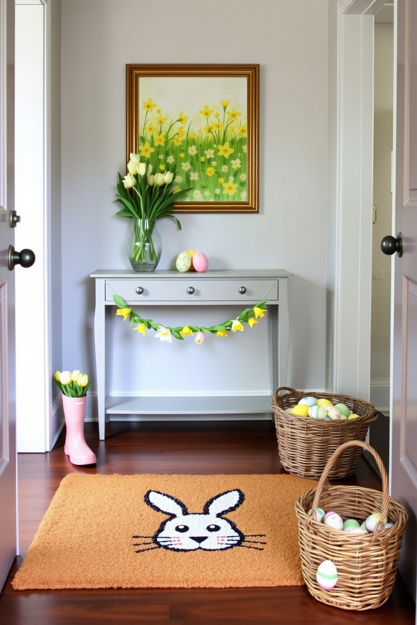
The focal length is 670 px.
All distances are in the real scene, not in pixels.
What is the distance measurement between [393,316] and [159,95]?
2134 millimetres

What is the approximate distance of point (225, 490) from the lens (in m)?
2.66

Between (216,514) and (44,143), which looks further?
(44,143)

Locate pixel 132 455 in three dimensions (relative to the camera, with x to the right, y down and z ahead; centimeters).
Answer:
(-36, 67, 315)

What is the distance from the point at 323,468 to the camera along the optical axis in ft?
9.24

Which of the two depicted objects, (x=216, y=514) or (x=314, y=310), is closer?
(x=216, y=514)

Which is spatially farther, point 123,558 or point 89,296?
point 89,296

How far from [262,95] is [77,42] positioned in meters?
1.04

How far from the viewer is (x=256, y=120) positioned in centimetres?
366

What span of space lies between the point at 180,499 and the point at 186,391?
4.12ft

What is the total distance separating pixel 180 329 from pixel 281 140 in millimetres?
1216

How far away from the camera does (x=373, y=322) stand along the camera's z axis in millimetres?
3914

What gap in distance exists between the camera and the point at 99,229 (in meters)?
3.71

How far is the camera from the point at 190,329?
331 centimetres

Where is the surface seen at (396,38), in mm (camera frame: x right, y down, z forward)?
(573, -836, 2049)

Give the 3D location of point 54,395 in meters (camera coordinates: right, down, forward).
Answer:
(-0.80, 0.43, 3.48)

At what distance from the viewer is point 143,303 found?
3.36m

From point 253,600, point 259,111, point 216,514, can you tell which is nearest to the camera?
point 253,600

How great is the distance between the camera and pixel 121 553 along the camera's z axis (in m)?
2.14

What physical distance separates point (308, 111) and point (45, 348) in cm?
191

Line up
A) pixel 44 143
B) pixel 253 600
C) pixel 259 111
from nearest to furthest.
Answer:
pixel 253 600 → pixel 44 143 → pixel 259 111

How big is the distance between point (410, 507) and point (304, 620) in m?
0.44

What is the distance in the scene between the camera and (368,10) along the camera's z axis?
3242mm
